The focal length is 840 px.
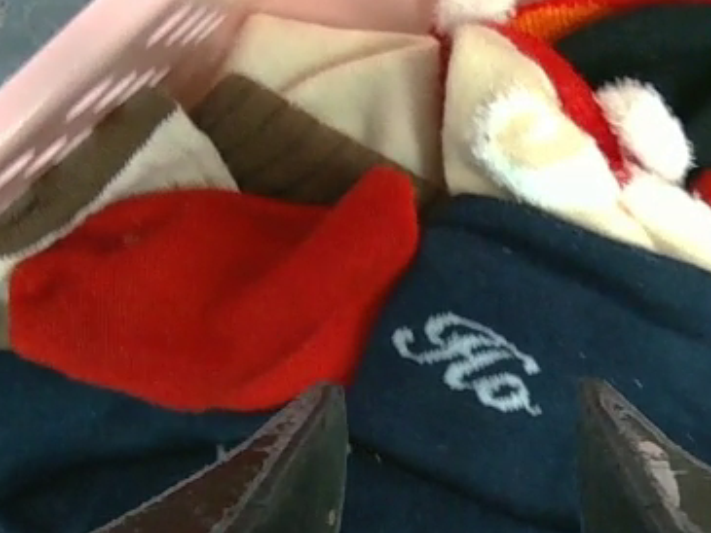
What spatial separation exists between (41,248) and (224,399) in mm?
41

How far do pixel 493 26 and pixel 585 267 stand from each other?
2.12 inches

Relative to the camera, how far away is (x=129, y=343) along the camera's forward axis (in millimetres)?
153

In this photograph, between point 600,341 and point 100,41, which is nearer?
point 100,41

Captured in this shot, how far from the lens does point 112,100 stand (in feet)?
0.46

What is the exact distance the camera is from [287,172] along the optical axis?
0.17 m

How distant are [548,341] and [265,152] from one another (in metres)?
0.07

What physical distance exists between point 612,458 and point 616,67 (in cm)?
10.0

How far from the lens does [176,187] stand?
0.535 ft

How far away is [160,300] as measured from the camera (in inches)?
6.04

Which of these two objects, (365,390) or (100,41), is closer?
(100,41)

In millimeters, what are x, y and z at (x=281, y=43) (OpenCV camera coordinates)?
(-14, -44, 173)

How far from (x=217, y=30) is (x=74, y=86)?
0.216ft

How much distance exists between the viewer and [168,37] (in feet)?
0.42

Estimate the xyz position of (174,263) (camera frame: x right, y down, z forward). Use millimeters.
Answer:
(-31, 0, 155)

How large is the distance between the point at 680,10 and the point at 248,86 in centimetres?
9.1

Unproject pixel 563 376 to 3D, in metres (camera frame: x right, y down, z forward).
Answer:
(0.042, 0.022, 0.163)

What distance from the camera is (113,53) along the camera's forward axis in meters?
0.11

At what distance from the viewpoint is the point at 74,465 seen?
0.575 feet

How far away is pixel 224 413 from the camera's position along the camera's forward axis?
17.0cm
